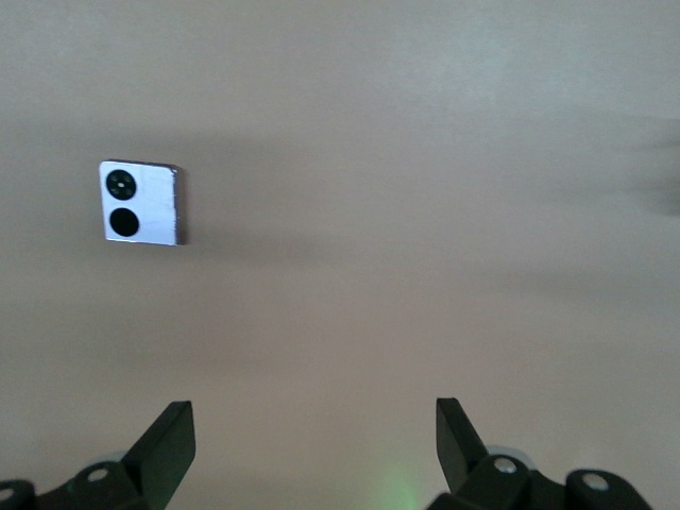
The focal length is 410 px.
> What's the distance from my viewpoint to the spot at 2,364, in mm? Use a full sentence.
From the viewpoint of this photo, the spot at 2,364 is 505mm away.
> What's the distance from my viewpoint to the spot at 82,36, in mm? Use a full sentence.
From the viewpoint of this photo, the spot at 82,36 is 382mm away.
> What's the distance from my viewpoint to the spot at 57,405, in mm? Use a full sentence.
From the viewpoint of this photo, the spot at 57,405 is 529mm away.
> What's the distance from my viewpoint to the spot at 347,29, in mm? Use a full sentence.
From the viewpoint of this photo, the spot at 347,29 is 386mm away.
> What's the distance from my viewpoint to the spot at 539,164, in mm? Use a full sentence.
From the viewpoint of this photo, the spot at 539,164 is 433mm away.
